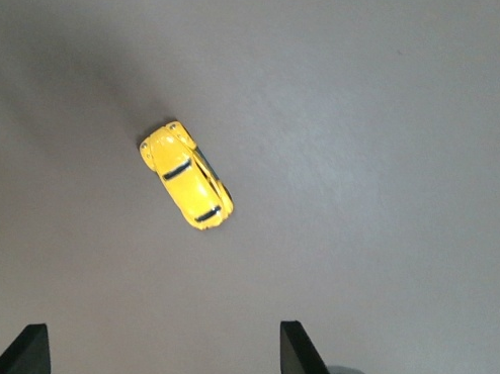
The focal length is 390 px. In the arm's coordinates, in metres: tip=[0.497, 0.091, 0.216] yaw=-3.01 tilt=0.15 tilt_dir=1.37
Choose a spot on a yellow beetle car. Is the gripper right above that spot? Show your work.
Yellow beetle car: at (172, 155)
Where the gripper would land: (186, 202)
Error right in the picture ≈ -0.012 m
Error up in the picture ≈ 0.040 m
Picture right, in the arm's axes = (cos(yaw), sin(yaw)) = (cos(-3.01), sin(-3.01)) = (-0.991, -0.131)
Picture up, in the arm's axes = (-sin(yaw), cos(yaw)) = (0.131, -0.991)
Move = error right × picture right + error up × picture up = -0.012 × (-0.991, -0.131) + 0.040 × (0.131, -0.991) = (0.017, -0.038) m
Goal = tip + move = (0.497, 0.091) + (0.017, -0.038) = (0.514, 0.053) m
Distance to move = √(0.017² + (-0.038)²) = 0.042 m
Lined up (within 0.02 m)? 0.042 ≥ 0.02, so no
